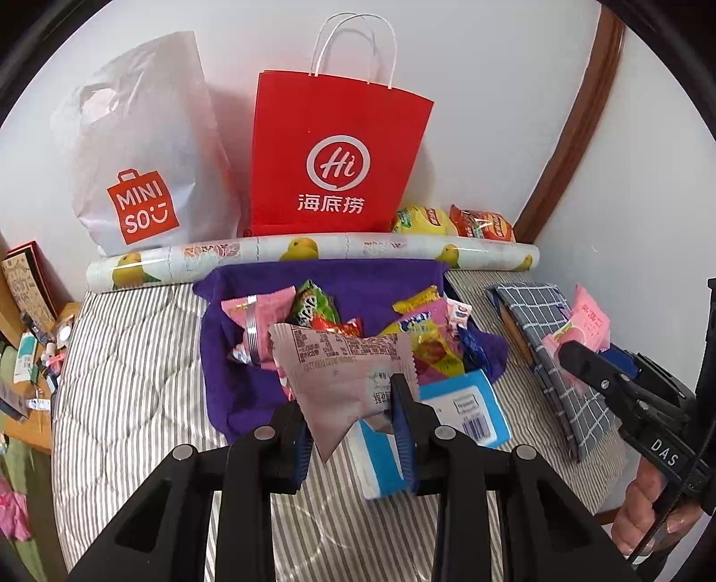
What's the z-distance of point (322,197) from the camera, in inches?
14.4in, roughly.
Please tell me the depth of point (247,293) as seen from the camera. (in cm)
That's 34.2cm.
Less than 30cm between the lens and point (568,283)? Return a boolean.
False
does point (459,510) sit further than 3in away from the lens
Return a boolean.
False
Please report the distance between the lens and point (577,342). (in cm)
Around 12.4cm.
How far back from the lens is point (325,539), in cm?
About 18.8cm from the camera.
